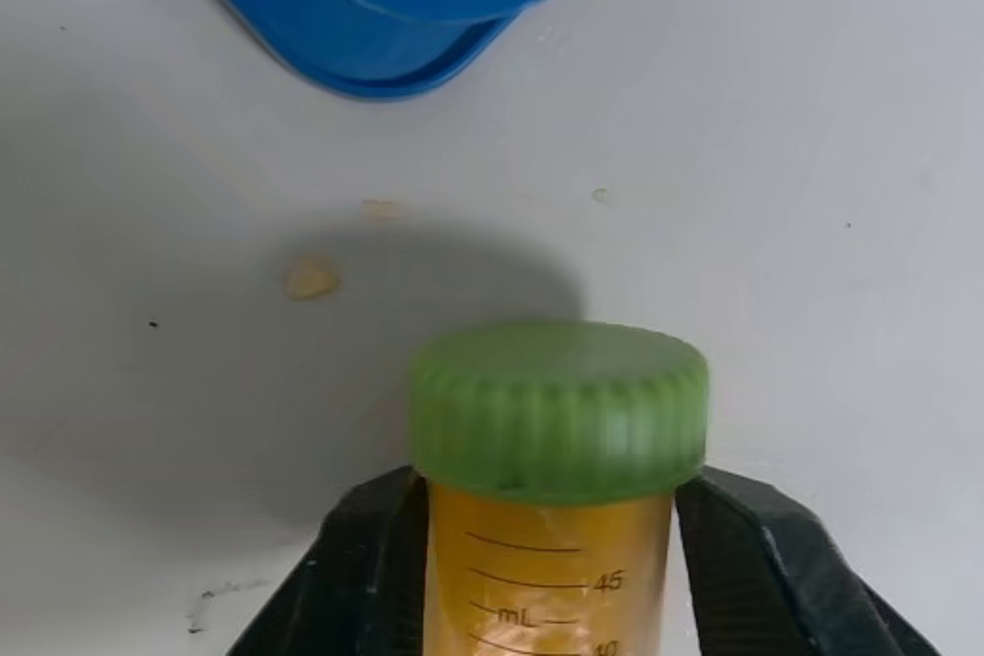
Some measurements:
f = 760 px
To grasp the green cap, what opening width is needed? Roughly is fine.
0.04 m.

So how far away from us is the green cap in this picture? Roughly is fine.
0.08 m.

